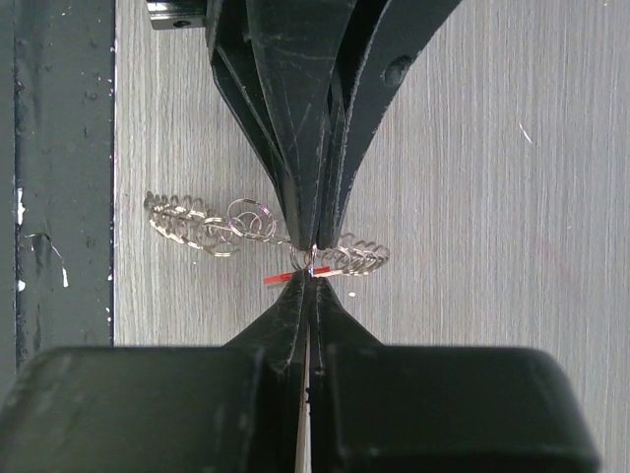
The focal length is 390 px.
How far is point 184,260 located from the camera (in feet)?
0.969

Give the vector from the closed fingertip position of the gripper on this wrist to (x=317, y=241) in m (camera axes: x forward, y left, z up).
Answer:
(0.003, -0.003, 0.016)

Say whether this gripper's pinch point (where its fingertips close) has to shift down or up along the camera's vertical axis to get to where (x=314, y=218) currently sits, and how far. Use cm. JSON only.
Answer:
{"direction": "up", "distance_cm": 2.4}

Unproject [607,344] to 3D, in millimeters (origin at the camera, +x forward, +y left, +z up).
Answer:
(422, -323, -120)

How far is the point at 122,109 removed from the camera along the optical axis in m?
0.279

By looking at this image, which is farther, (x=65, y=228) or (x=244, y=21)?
(x=65, y=228)

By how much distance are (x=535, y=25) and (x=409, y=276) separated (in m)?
0.282

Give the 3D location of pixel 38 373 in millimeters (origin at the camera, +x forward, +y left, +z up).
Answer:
(33, 24, -12)

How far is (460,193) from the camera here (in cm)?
36.3

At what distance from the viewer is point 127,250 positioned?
0.931 ft

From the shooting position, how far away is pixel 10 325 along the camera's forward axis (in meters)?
0.263

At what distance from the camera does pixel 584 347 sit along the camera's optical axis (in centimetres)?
41.3

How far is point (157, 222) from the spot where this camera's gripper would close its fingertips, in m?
0.183

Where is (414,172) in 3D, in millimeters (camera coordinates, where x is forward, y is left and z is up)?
(348, -89, 57)

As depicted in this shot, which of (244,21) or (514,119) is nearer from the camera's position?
(244,21)

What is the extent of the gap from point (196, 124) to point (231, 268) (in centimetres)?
11.4

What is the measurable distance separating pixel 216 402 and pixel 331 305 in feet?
0.253

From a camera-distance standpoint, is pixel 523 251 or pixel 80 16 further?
pixel 523 251

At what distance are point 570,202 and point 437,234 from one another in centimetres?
16.4

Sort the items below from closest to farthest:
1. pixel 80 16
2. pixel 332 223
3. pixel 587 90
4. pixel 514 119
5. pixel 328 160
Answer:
pixel 328 160
pixel 332 223
pixel 80 16
pixel 514 119
pixel 587 90

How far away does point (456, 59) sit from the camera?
356 millimetres

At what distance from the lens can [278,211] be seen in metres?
0.314

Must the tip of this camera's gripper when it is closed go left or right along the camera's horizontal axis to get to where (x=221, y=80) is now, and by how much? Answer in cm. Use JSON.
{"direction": "left", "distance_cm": 3.2}

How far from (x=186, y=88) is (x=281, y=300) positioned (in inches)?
9.36

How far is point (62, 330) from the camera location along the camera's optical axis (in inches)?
10.77

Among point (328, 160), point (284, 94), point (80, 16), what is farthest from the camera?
point (80, 16)

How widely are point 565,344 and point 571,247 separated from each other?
103 millimetres
